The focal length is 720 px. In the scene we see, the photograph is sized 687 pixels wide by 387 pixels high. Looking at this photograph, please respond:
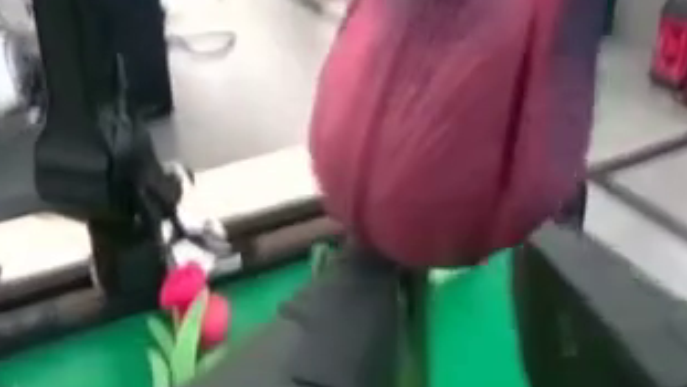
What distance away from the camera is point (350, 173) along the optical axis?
0.089 m

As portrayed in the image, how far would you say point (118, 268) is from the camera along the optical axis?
590mm

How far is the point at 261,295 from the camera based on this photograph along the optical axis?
623 mm

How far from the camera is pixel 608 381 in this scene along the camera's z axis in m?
0.072

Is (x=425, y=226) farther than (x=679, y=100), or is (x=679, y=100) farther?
(x=679, y=100)

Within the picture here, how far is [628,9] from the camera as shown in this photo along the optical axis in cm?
342.7

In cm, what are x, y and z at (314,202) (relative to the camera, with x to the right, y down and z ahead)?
(-2.7, 0.7, 71.6)

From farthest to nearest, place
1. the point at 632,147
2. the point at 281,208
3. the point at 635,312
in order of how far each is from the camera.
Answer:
1. the point at 632,147
2. the point at 281,208
3. the point at 635,312

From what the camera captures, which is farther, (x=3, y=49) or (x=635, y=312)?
(x=3, y=49)

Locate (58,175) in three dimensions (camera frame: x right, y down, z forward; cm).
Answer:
(-20.6, -1.4, 53.3)

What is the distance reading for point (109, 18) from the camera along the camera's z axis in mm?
501

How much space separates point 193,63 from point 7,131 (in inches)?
33.93

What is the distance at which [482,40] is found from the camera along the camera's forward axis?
0.080 meters

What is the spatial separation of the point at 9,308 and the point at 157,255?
0.420 ft

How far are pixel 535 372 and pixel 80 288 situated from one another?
0.591 meters

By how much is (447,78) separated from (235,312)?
0.544 meters

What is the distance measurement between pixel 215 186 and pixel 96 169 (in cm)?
23.0

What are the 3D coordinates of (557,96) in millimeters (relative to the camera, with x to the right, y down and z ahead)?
(25, -12, 83)

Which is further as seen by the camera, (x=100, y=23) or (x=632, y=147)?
(x=632, y=147)

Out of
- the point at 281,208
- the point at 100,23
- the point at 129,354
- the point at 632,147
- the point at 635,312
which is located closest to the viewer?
the point at 635,312

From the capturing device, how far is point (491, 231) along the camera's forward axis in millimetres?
88

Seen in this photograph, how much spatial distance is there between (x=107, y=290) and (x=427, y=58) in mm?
562

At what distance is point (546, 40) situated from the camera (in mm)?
81
